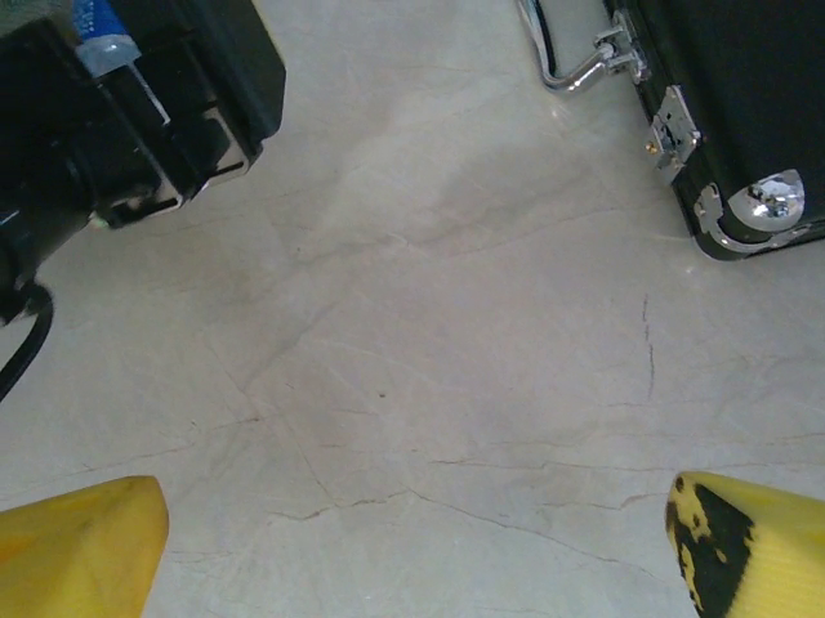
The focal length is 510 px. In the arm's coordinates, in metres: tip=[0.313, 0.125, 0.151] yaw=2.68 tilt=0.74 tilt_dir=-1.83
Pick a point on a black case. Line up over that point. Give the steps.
Black case: pixel (735, 104)
Where the gripper would land: (469, 468)
Offset right in the picture ≈ 0.100 m
Offset up in the picture ≈ 0.121 m
Picture right, in the arm's axes = (cos(yaw), sin(yaw)) = (cos(2.68), sin(2.68)) = (-0.895, 0.445)
Picture up, in the arm's axes = (-sin(yaw), cos(yaw)) = (-0.445, -0.895)
Move = offset right × picture right + offset up × picture up = 0.100 × (-0.895, 0.445) + 0.121 × (-0.445, -0.895) = (-0.143, -0.064) m
New position = tip + move = (0.313, 0.125) + (-0.143, -0.064) = (0.170, 0.061) m
Length of the move = √((-0.143)² + (-0.064)²) = 0.157 m
Already lined up (within 0.02 m)? 0.157 ≥ 0.02, so no
